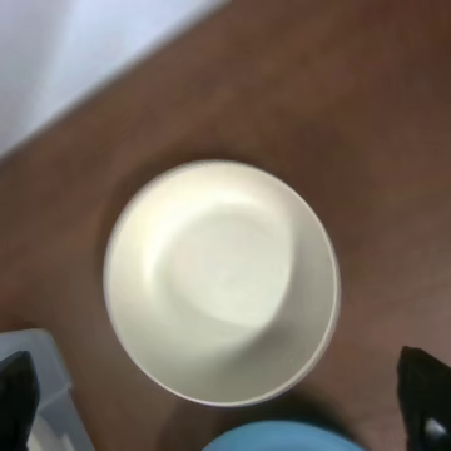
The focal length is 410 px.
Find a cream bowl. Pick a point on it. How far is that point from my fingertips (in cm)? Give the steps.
Where the fingertips would meet: at (207, 373), depth: about 9.5 cm
Cream bowl: at (221, 281), depth: about 38.5 cm
Ahead = object depth - fingertip depth = 38.5 - 9.5 = 29.0 cm
Right of the fingertips: about 1.2 cm
Down from the fingertips: about 1.9 cm
Distance = sqrt(ahead^2 + right^2 + down^2) = sqrt(29.0^2 + 1.2^2 + 1.9^2) = 29.1 cm
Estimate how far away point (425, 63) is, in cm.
34.3
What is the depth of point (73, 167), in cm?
44.5
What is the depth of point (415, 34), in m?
0.347
